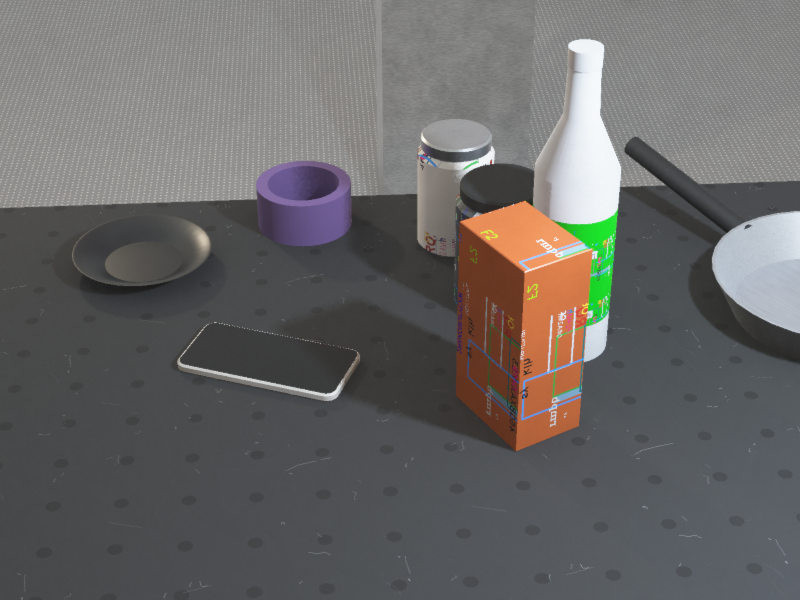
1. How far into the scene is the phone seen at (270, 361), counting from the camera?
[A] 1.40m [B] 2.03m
[A]
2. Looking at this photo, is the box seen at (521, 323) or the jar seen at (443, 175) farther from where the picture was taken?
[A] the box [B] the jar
[B]
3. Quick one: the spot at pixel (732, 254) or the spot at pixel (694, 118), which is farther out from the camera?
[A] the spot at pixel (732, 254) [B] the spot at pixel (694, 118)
[B]
